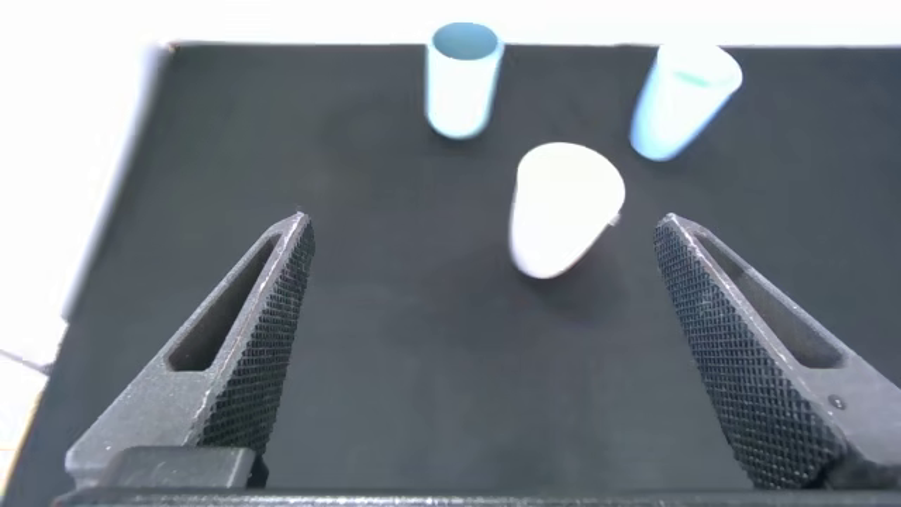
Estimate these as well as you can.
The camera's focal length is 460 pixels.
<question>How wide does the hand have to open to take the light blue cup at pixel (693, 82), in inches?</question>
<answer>2.9</answer>
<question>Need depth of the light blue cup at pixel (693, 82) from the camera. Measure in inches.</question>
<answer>17.5</answer>
